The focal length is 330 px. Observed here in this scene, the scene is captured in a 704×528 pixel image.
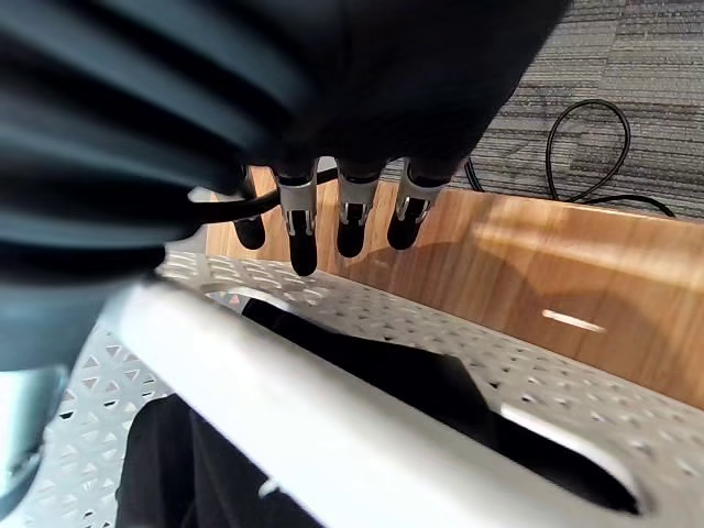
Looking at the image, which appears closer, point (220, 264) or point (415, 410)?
point (415, 410)

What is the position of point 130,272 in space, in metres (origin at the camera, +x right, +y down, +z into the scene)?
(-0.055, -0.001, 0.086)

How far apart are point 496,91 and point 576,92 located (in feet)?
2.931

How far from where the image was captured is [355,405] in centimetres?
6.4

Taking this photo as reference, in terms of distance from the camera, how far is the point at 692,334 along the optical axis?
0.170 meters

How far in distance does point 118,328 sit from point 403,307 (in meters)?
0.139

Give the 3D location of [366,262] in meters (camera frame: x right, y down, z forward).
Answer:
(0.019, -0.013, 0.274)

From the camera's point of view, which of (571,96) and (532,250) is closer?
(532,250)

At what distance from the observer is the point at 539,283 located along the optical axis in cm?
21.1

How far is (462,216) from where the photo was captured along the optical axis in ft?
0.775

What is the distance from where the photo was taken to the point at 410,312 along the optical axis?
0.186 m

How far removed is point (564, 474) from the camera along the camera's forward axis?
3.09 inches

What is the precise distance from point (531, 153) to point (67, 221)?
901mm

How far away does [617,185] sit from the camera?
2.268 feet

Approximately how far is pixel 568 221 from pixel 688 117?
28.56 inches

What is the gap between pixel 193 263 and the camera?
15.9 centimetres

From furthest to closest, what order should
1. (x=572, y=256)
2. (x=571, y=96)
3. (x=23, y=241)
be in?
(x=571, y=96), (x=572, y=256), (x=23, y=241)

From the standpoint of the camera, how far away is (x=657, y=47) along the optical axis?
634 millimetres

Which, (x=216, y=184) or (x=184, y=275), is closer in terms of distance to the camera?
(x=216, y=184)

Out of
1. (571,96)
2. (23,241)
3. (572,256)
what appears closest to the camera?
(23,241)

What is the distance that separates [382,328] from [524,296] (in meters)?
0.123

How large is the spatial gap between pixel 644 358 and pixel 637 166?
2.334 ft

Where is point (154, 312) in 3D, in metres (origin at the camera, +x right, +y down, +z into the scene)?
(-0.052, 0.010, 0.090)
